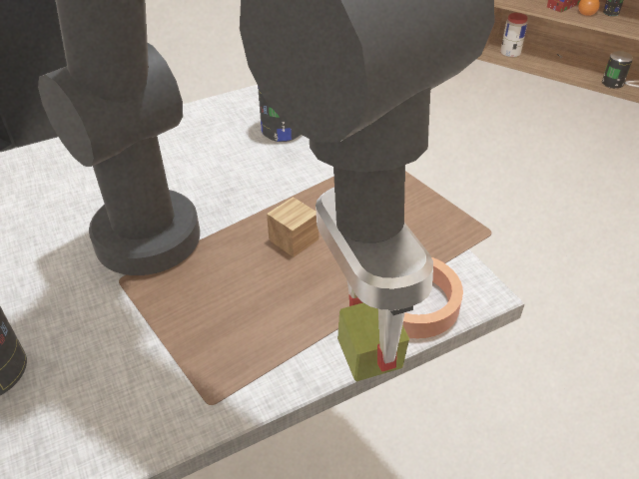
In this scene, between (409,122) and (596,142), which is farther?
(596,142)

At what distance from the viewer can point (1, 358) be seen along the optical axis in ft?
1.89

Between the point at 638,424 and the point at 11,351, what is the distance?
1.19 meters

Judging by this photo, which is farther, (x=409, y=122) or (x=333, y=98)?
(x=409, y=122)

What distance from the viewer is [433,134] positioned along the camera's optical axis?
2047mm

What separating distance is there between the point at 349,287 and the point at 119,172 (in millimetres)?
293

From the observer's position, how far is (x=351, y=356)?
0.47 meters

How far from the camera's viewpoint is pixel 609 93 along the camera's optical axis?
2.21 m

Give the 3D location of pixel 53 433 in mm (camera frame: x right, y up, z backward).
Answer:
(-239, -175, -571)

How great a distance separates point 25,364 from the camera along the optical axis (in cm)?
61.7

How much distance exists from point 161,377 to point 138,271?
5.52 inches

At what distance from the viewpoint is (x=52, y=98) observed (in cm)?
59.5

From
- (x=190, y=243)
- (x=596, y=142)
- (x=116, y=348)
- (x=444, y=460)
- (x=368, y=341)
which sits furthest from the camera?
(x=596, y=142)

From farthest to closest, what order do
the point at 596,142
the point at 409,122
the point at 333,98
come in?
the point at 596,142 → the point at 409,122 → the point at 333,98

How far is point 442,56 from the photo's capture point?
0.33 m

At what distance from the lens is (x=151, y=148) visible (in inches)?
25.47

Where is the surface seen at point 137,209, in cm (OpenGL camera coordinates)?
(-19.4, 3.2, -67.6)

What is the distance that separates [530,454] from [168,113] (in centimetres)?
98.9

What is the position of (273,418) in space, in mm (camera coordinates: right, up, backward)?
(-43, -164, -582)

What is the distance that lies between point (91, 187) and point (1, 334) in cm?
30.5

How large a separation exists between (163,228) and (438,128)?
4.968 feet

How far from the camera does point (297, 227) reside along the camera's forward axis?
70.7 centimetres
